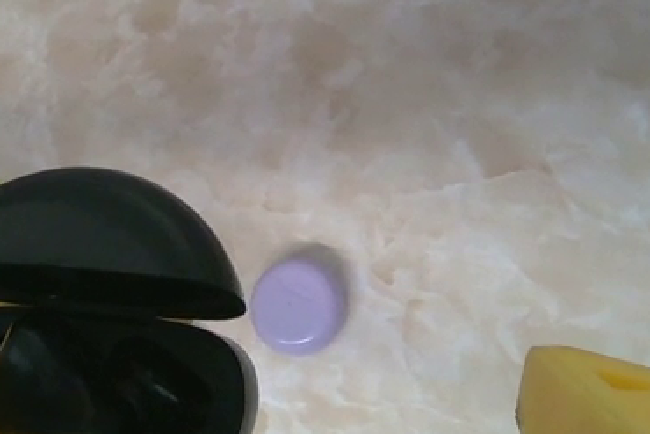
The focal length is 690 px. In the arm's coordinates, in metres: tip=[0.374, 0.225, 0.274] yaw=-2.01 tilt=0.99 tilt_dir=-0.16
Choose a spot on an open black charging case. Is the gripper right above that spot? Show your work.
Open black charging case: at (109, 306)
Going straight down, the gripper lands at: (268, 382)
Offset right in the image ~ -0.022 m
Offset up in the image ~ 0.011 m
Image right, in the arm's axes = (cos(yaw), sin(yaw)) = (cos(-2.01), sin(-2.01)) = (-0.425, -0.905)
Image up, in the arm's axes = (-sin(yaw), cos(yaw)) = (0.905, -0.425)
Move = offset right * image right + offset up * image up = -0.022 * (-0.425, -0.905) + 0.011 * (0.905, -0.425) = (0.019, 0.015) m
New position = tip + move = (0.374, 0.225) + (0.019, 0.015) = (0.393, 0.240) m
Length of the move = sqrt(0.019**2 + 0.015**2) = 0.024 m
Lined up (within 0.02 m)? 0.024 >= 0.02, so no
